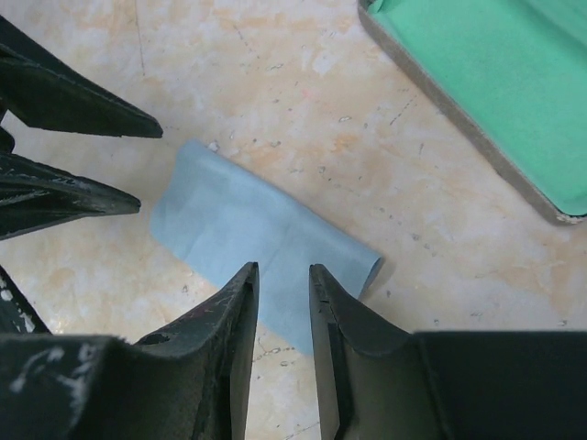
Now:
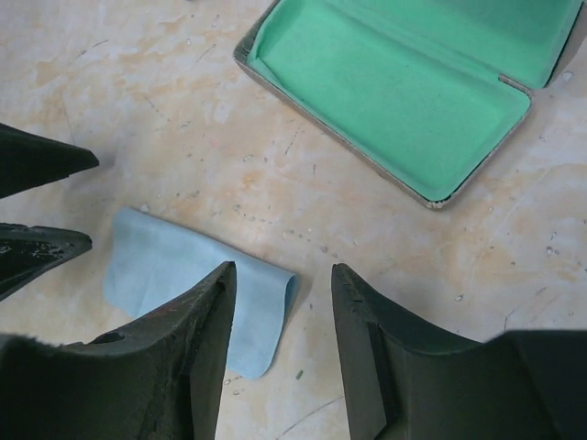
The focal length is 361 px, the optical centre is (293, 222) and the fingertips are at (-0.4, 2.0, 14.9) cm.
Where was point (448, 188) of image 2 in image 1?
[579, 205]
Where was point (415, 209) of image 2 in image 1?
[531, 218]
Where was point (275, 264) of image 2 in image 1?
[357, 240]
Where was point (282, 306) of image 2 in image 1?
[361, 287]
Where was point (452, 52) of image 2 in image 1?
out of view
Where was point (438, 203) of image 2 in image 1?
[573, 218]
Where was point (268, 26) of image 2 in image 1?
out of view
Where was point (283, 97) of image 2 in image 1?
[407, 61]
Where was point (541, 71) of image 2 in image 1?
out of view
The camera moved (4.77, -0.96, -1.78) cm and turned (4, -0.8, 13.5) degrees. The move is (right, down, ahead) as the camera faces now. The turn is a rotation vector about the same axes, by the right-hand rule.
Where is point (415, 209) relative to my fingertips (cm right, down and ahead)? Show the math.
Same point in image 1: (531, 218)
Lens distortion: small
Corrected for the turn = (531, 218) rotated by (-4, 0.8, -13.5) degrees = (533, 187)
Shift in x = 533 - 415 = 118 px
Pixels from centre = 533 - 293 = 240 px
Depth = (focal length * move right - pixels from centre * move ahead) / shift = (361 * 4.77 - 240 * (-1.78)) / 118 = (1721.97 - (-427.2)) / 118 = 2149.17 / 118 = 18.2 cm
Right of the camera = (x - centre x) * depth / focal length = (415 - 293) * 18.2 / 361 = 6.2 cm
Down from the camera = (y - centre y) * depth / focal length = (209 - 222) * 18.2 / 361 = -0.7 cm
Offset = (right, down, depth) - fingertips = (6.2, -0.7, 18.2) - (-0.4, 2.0, 14.9) = (6.6, -2.7, 3.3) cm
Would closing now pinch that exact spot? no
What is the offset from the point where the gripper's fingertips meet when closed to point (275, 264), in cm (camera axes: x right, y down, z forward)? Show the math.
Same point in image 1: (357, 240)
Lens distortion: small
Corrected for the turn = (357, 240) rotated by (-4, 0.8, -13.5) degrees = (368, 249)
Shift in x = 368 - 275 = 93 px
Pixels from centre = 368 - 293 = 75 px
Depth = (focal length * move right - pixels from centre * move ahead) / shift = (361 * 4.77 - 75 * (-1.78)) / 93 = (1721.97 - (-133.5)) / 93 = 1855.47 / 93 = 20.0 cm
Right of the camera = (x - centre x) * depth / focal length = (275 - 293) * 20.0 / 361 = -1.0 cm
Down from the camera = (y - centre y) * depth / focal length = (264 - 222) * 20.0 / 361 = 2.3 cm
Offset = (right, down, depth) - fingertips = (-1.0, 2.3, 20.0) - (-0.4, 2.0, 14.9) = (-0.6, 0.3, 5.1) cm
Would closing now pinch that exact spot? no
